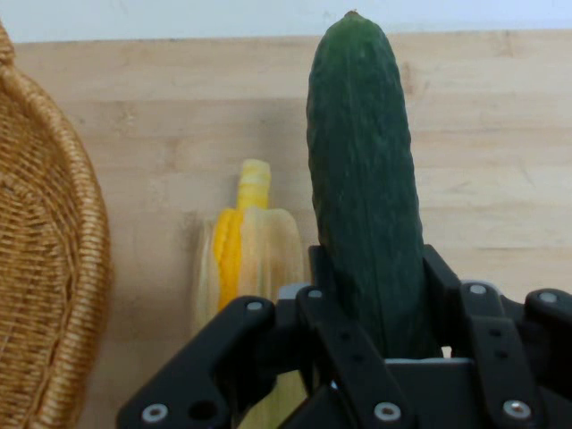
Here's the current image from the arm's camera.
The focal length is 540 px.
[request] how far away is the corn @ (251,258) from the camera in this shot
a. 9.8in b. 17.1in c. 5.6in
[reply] a.
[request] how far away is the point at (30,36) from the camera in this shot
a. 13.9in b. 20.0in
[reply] a.
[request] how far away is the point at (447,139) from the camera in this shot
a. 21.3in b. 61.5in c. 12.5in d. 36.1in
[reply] c.
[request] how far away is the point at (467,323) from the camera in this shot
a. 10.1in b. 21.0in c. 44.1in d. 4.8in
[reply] d.
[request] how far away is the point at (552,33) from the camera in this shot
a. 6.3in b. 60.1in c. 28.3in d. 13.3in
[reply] d.
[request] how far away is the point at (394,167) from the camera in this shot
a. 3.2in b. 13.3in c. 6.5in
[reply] c.
